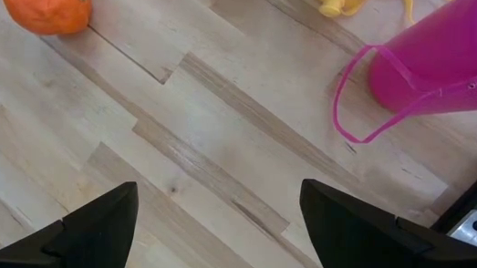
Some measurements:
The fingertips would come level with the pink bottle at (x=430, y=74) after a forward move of 8.4 cm.
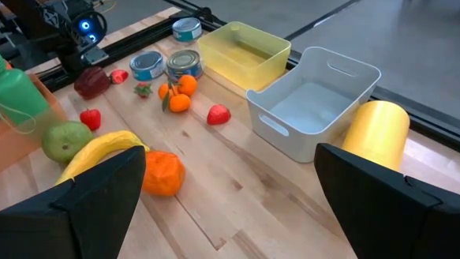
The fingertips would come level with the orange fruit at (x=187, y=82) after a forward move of 43.2 cm.
